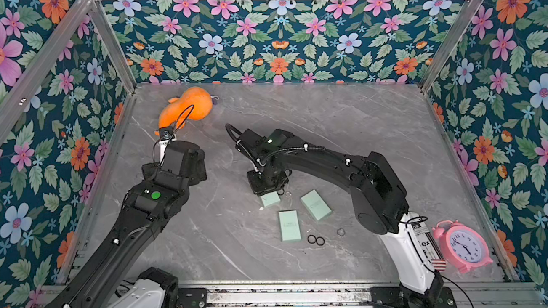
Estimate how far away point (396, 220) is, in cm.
58.7
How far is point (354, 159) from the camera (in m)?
0.576
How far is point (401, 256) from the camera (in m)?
0.601
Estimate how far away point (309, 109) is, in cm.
115.4
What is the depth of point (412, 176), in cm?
98.1
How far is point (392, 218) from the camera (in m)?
0.558
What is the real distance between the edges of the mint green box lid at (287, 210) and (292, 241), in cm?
8.3
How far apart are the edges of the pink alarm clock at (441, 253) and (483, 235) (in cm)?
12.8
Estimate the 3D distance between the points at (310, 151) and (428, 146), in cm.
62.8
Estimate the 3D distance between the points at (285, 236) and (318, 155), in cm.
33.9
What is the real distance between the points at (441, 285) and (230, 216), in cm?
54.5
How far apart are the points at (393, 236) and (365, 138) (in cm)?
54.4
